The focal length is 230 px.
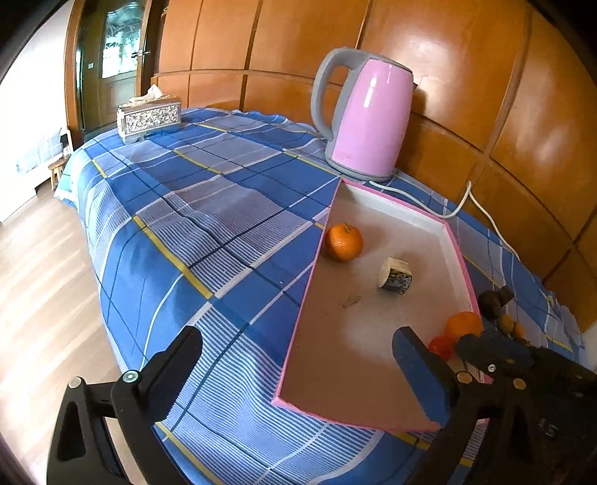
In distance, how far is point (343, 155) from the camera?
1.239 ft

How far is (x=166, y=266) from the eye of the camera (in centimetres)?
19.2

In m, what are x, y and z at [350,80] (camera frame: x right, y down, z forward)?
(0.092, -0.305, 0.295)

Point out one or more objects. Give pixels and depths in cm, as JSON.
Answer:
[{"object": "tissue box", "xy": [149, 118], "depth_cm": 39.1}, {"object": "small orange", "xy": [343, 241], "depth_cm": 21.2}]

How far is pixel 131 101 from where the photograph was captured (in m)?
0.338

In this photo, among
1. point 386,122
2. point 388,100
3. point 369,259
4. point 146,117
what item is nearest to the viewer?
point 369,259

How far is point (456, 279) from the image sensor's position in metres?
0.238

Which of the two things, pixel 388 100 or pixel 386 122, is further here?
pixel 386 122

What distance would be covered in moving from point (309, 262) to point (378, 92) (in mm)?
310

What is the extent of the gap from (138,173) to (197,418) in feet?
1.195

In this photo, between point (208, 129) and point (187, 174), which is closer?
point (187, 174)

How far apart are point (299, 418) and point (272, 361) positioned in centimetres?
4.7

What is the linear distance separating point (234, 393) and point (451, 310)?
0.780 feet

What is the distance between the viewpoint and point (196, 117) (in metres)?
0.573

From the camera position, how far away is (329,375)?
0.151 meters

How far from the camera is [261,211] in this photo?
0.273 meters

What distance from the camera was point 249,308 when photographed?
0.582 feet

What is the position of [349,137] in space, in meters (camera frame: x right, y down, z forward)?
(0.093, -0.215, 0.353)
